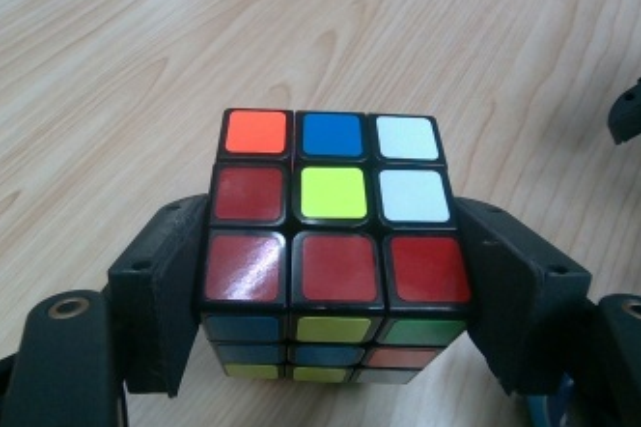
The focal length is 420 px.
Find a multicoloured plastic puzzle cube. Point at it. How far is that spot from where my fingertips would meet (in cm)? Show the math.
Where the fingertips would meet: pixel (325, 240), depth ≈ 11.4 cm
Multicoloured plastic puzzle cube: pixel (333, 211), depth ≈ 9.3 cm
Ahead = object depth - fingertip depth = 9.3 - 11.4 = -2.1 cm
Right of the fingertips ≈ 0.0 cm
Down from the fingertips ≈ -0.8 cm
Total distance = √(ahead² + right² + down²) = √((-2.1)² + 0.0² + (-0.8)²) = 2.2 cm
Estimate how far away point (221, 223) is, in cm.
9.1
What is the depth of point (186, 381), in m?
0.142
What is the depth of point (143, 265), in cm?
7.0
